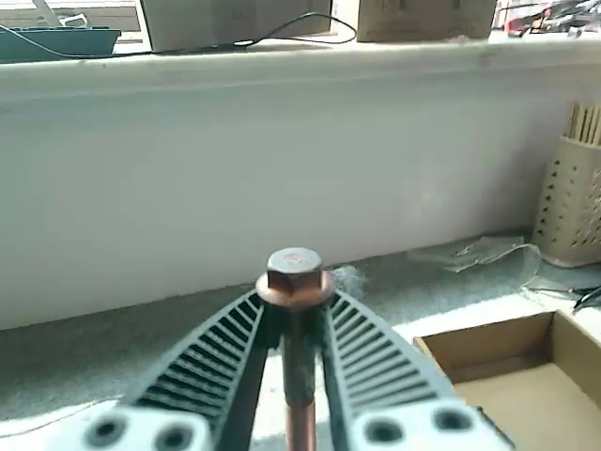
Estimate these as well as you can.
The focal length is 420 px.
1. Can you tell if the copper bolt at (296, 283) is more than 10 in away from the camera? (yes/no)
no
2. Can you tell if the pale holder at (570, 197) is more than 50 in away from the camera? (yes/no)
no
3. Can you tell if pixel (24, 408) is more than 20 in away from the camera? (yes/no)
no
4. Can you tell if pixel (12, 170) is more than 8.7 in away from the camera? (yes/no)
yes
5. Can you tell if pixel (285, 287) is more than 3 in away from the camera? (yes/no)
yes
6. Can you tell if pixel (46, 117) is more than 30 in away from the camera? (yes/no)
no
